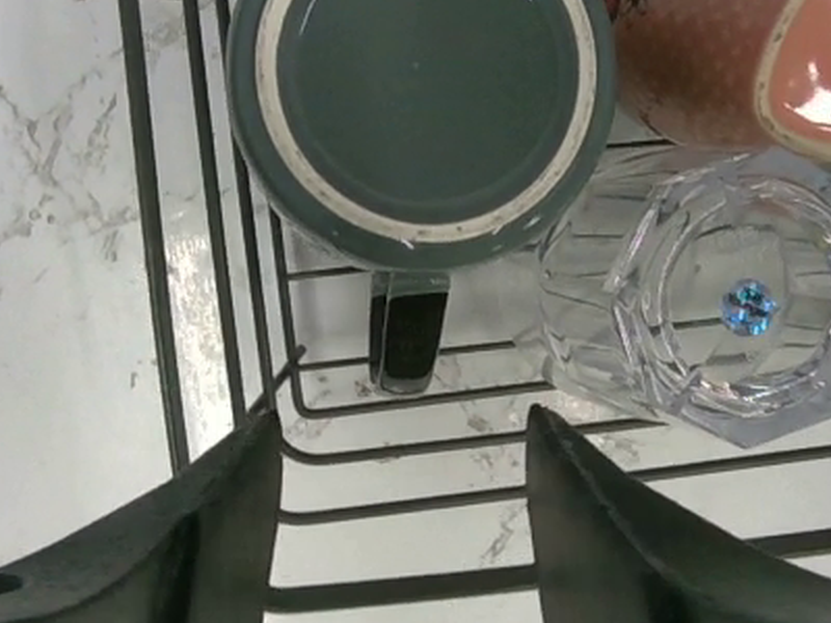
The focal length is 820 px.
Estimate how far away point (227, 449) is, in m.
0.122
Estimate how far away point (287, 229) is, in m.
0.280
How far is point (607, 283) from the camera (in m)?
0.179
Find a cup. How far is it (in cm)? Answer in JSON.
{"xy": [424, 86], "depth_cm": 16.8}
